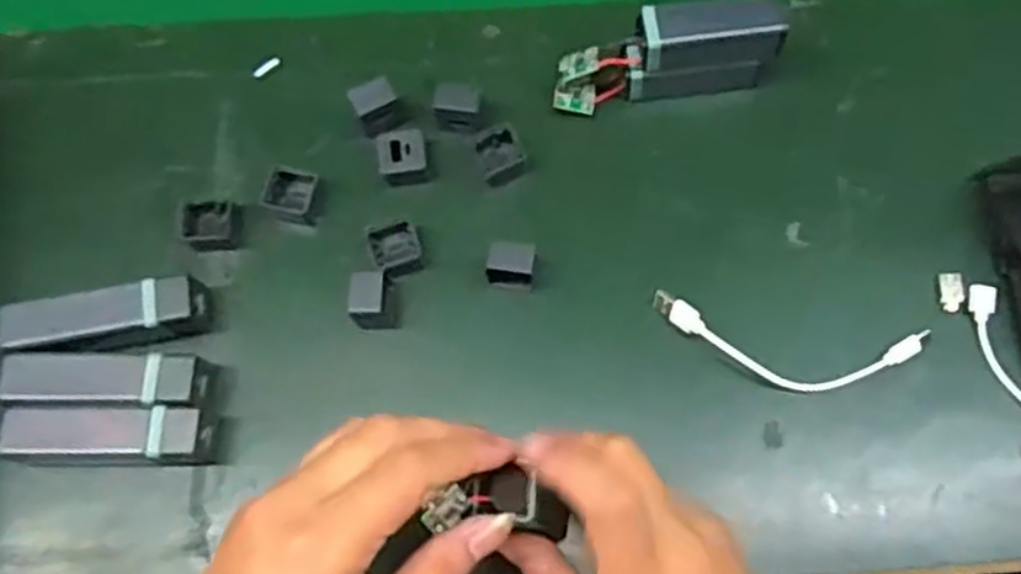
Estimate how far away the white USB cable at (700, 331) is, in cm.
45.5
